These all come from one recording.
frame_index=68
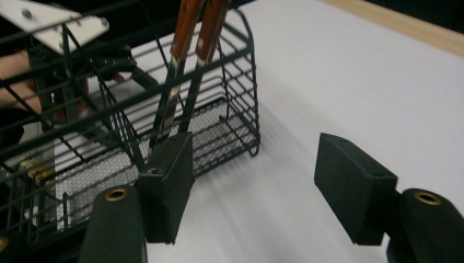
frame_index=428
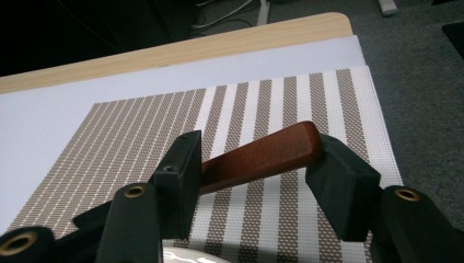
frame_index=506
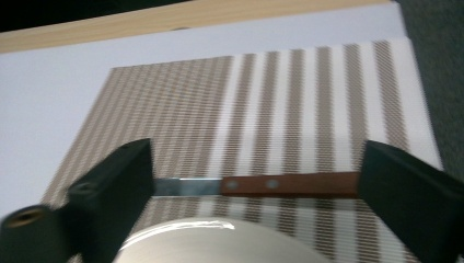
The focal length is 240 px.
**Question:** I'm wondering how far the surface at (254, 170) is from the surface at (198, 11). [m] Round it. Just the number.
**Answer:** 0.25

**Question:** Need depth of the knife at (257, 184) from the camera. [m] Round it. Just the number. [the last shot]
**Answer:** 0.17

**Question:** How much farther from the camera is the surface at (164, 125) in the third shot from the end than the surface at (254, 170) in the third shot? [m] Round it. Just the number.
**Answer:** 0.03

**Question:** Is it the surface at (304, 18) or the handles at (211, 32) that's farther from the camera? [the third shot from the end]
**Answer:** surface at (304, 18)

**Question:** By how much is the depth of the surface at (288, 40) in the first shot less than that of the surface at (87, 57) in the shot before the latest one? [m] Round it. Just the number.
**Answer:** 1.03

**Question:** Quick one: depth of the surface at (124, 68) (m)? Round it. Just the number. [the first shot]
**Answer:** 0.31

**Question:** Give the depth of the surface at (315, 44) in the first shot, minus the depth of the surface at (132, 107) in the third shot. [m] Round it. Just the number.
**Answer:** 0.12

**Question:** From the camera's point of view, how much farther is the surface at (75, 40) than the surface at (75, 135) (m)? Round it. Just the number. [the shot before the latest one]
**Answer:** 1.06

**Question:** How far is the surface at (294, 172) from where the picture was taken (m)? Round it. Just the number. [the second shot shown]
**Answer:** 0.16

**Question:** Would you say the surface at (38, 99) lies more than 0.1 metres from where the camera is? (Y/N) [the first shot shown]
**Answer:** Y

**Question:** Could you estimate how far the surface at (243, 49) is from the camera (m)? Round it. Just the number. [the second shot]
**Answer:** 0.31

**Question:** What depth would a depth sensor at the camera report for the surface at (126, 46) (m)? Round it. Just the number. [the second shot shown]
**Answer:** 1.48

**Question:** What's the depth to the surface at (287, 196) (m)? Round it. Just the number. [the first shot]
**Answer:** 0.22

